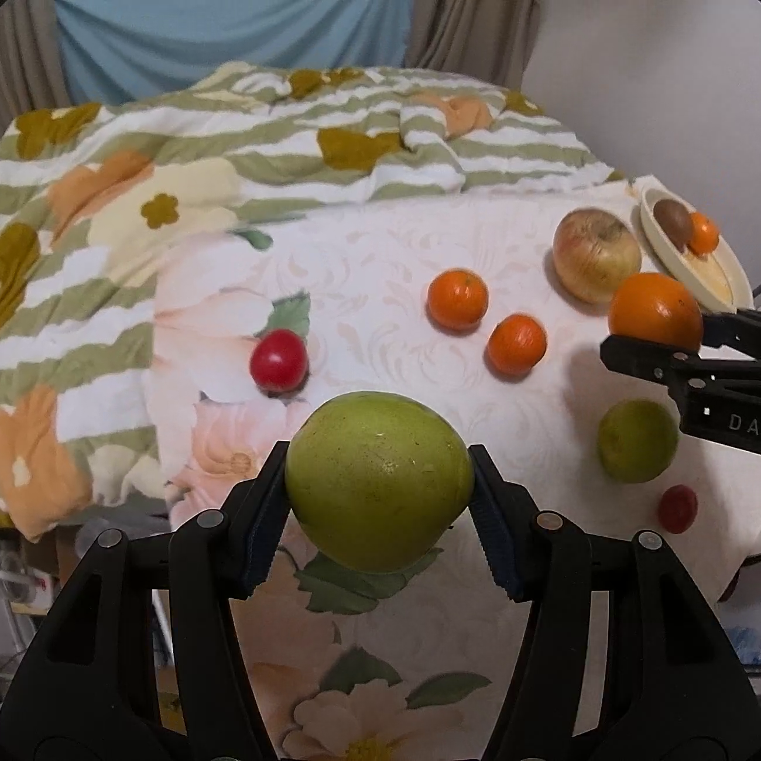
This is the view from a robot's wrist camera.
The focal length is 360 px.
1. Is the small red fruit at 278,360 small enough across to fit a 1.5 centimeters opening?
No.
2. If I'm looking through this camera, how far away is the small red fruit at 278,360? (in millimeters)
176 millimeters.
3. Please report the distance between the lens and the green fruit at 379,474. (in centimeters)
8.4 centimeters.
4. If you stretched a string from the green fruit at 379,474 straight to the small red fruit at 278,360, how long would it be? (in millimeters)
109 millimeters.
